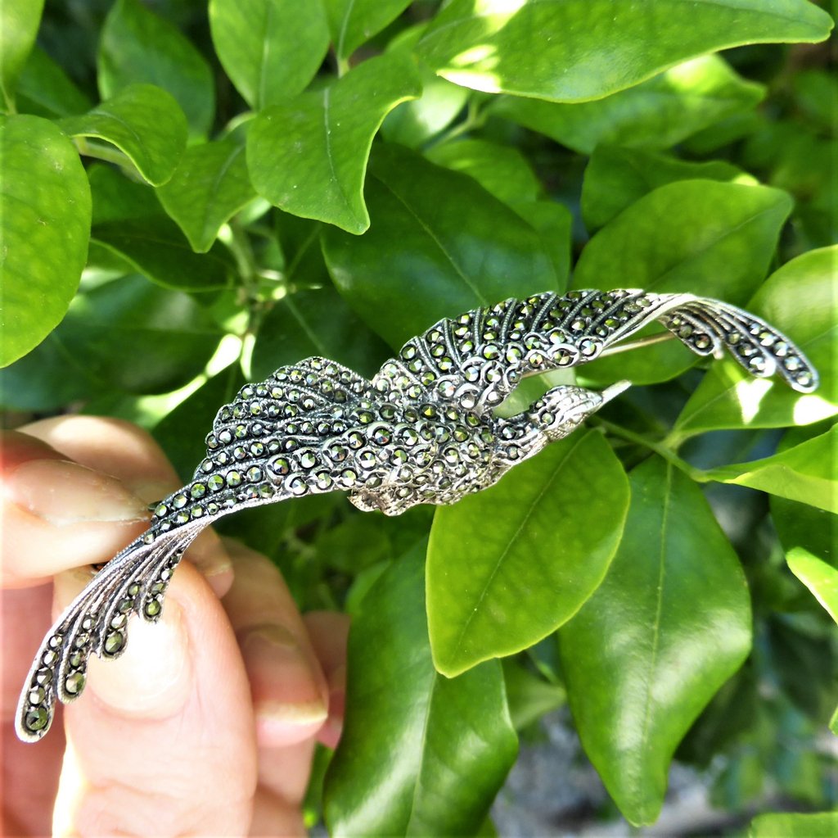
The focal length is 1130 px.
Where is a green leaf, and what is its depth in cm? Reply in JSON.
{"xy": [655, 638], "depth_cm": 11.9}
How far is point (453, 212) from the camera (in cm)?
12.4
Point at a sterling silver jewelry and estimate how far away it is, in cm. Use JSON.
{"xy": [386, 443], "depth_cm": 11.0}
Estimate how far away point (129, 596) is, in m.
0.112
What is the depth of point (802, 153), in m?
0.168
